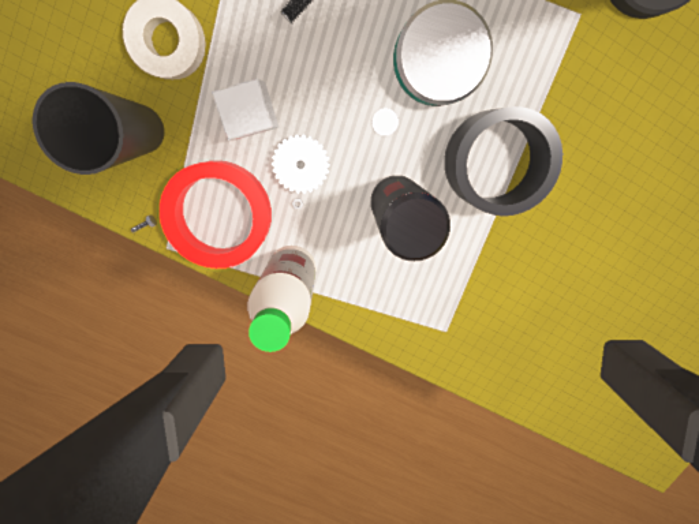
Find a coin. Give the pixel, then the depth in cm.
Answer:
(385, 122), 43.4 cm

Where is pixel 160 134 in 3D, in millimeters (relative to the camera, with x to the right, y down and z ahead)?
(-180, -122, 424)

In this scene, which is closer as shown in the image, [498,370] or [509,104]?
[509,104]

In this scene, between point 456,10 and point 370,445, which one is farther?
point 370,445

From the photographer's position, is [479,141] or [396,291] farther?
[396,291]

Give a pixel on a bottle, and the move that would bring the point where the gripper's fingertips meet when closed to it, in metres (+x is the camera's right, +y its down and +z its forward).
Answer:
[281, 298], offset (-0.068, 0.003, 0.236)

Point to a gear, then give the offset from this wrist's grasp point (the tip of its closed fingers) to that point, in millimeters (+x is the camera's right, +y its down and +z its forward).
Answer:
(291,168), offset (-72, -116, 320)

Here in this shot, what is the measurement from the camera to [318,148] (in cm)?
42.8

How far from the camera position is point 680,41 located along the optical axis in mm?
419

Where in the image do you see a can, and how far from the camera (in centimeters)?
[410, 219], 32.8 centimeters

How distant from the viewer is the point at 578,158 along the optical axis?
449mm

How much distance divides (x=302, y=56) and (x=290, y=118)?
2.23 inches

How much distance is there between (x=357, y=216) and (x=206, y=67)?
0.660 ft

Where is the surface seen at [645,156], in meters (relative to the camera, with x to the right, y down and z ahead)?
(0.298, -0.107, 0.450)

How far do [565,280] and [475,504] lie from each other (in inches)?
47.21

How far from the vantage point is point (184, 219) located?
46.1 centimetres

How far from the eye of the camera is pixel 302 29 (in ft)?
1.35

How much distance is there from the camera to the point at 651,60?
0.42 m

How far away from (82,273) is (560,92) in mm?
1187

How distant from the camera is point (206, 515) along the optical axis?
140.8cm

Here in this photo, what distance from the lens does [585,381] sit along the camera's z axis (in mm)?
524

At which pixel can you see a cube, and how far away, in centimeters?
(245, 109), 39.1 centimeters
